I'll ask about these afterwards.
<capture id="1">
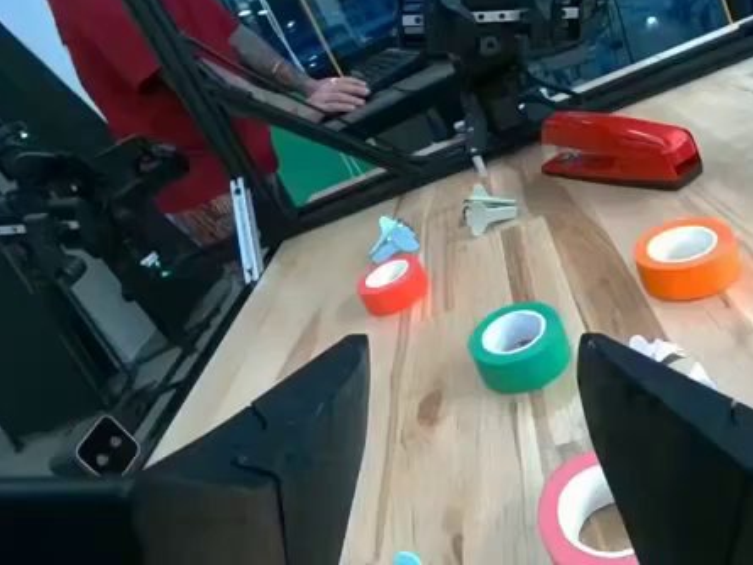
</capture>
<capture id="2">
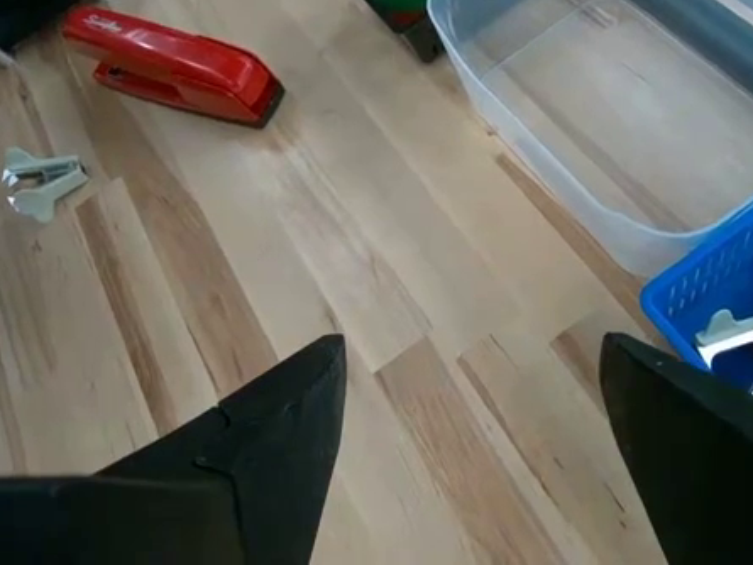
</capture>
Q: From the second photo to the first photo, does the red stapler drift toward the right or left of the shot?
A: Right
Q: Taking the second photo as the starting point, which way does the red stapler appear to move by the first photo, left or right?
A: Right
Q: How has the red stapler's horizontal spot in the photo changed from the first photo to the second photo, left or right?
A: Left
